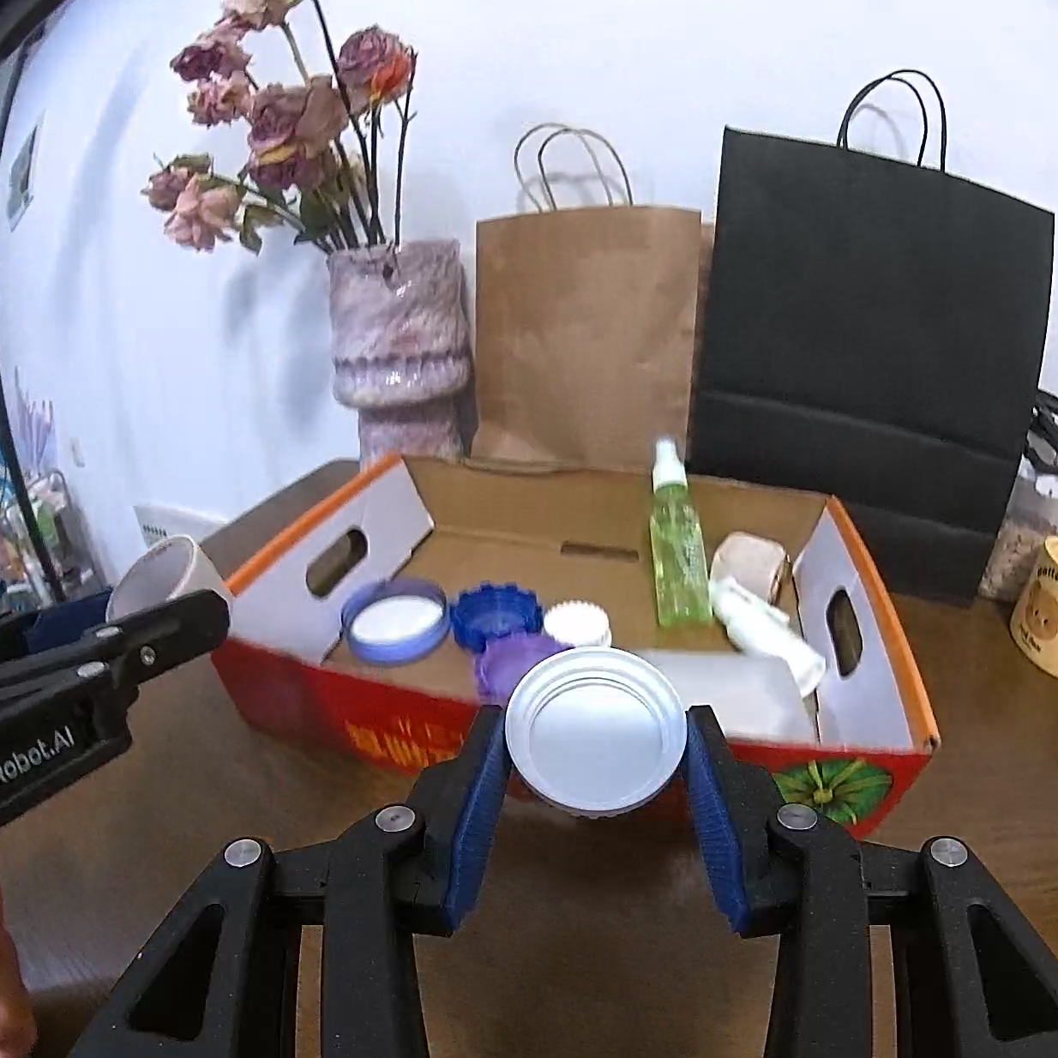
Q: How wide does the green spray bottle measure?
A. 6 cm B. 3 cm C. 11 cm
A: B
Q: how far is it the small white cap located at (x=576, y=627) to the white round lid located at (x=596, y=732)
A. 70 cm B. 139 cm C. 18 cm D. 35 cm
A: C
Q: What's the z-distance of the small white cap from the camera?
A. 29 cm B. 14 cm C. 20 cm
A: A
